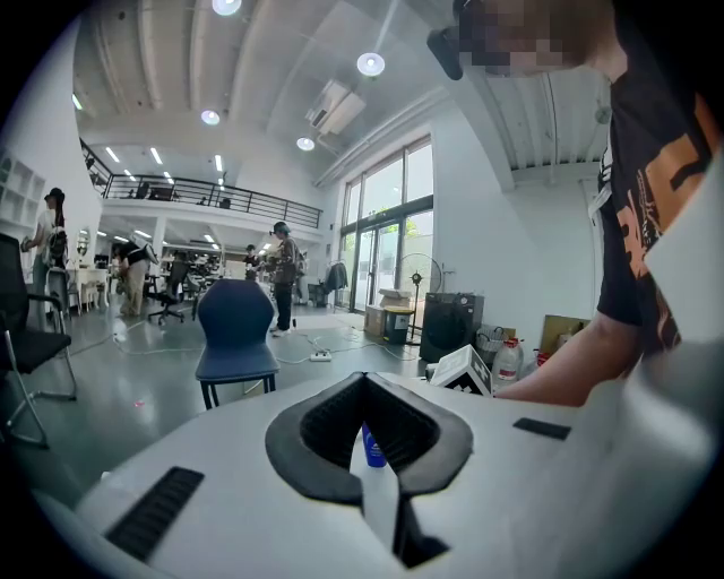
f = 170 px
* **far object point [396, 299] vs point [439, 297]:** point [396, 299]
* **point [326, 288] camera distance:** 14.8 feet
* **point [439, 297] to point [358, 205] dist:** 12.6 feet
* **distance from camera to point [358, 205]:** 15.6 feet
